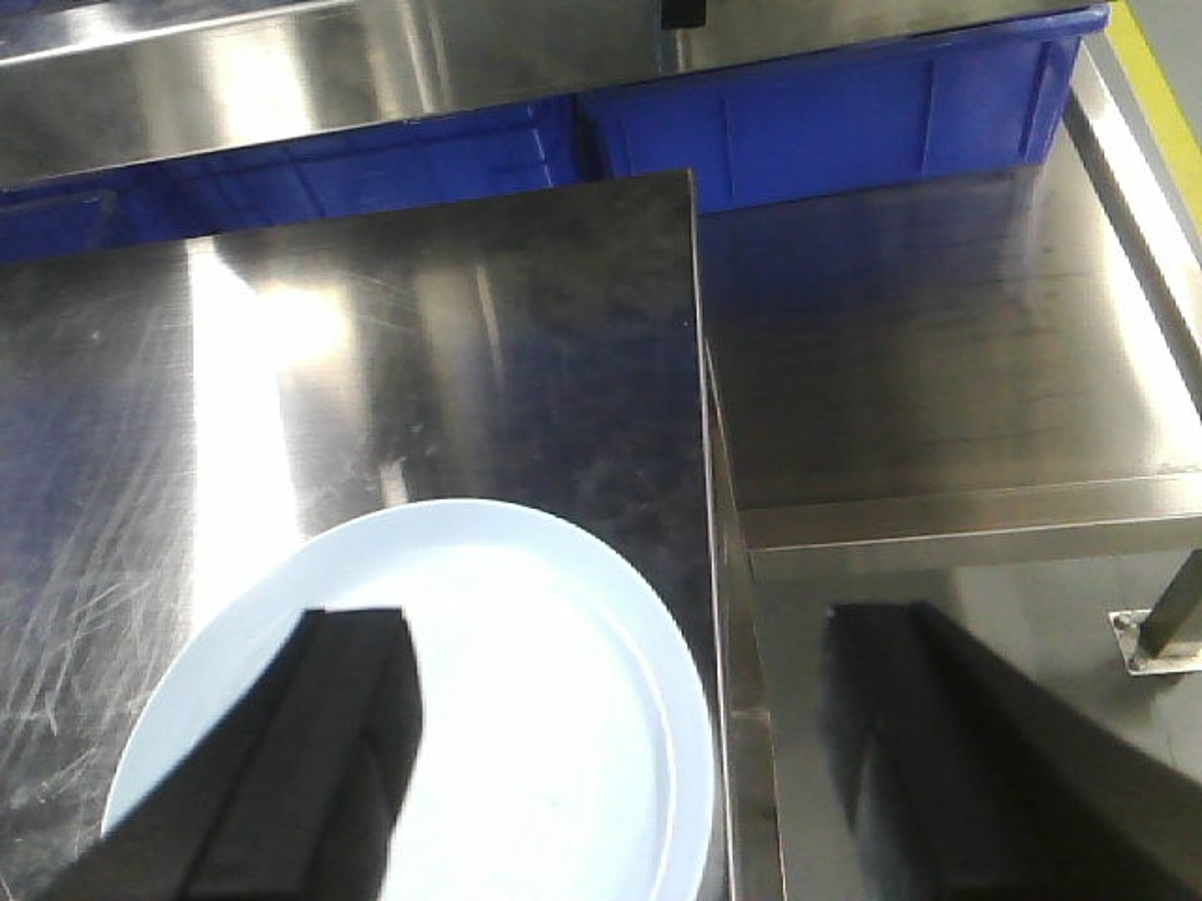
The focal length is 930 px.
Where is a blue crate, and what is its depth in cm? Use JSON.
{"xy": [970, 98], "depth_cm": 91.6}
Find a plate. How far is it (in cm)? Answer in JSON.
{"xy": [560, 787], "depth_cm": 27.8}
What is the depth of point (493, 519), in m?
0.32
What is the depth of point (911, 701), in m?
0.09
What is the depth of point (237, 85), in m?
0.41
